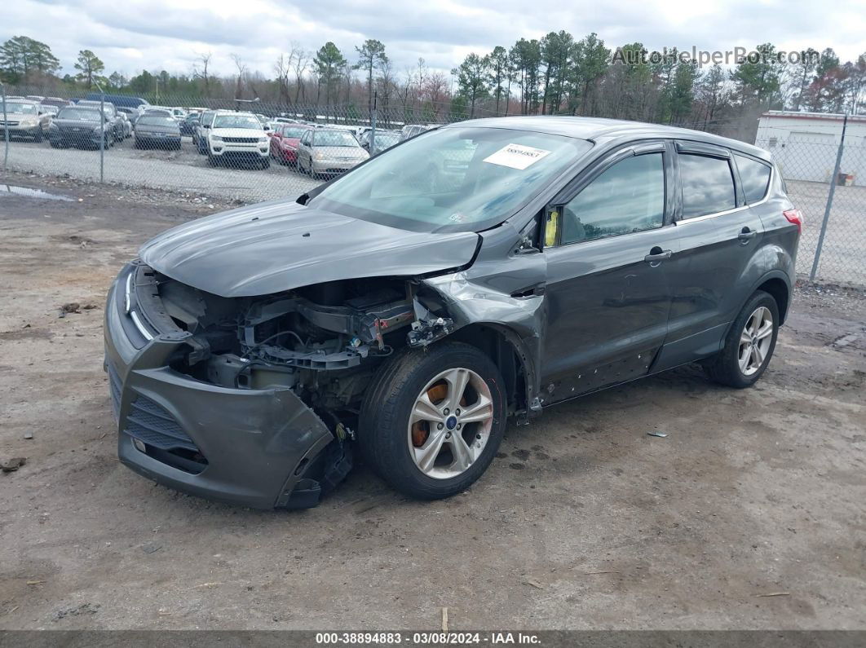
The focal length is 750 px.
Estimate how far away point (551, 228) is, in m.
3.953
